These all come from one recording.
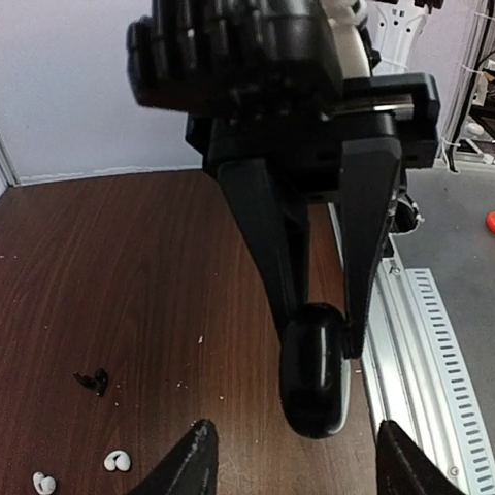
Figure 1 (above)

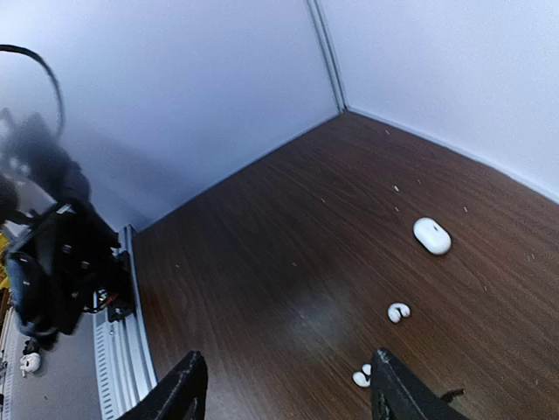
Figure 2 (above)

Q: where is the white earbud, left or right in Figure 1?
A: Left.
